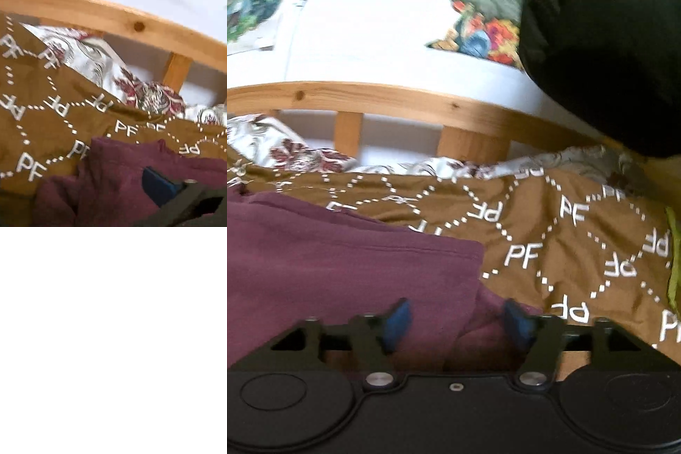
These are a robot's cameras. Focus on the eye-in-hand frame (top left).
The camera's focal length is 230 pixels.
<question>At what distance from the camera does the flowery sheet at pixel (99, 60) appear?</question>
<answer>37.4 cm.</answer>
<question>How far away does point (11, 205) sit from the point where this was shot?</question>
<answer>17.6 cm.</answer>
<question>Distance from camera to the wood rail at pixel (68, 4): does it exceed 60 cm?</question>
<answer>No.</answer>
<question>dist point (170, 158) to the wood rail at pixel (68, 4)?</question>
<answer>28.8 cm.</answer>
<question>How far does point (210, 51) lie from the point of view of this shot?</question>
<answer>42.2 cm.</answer>
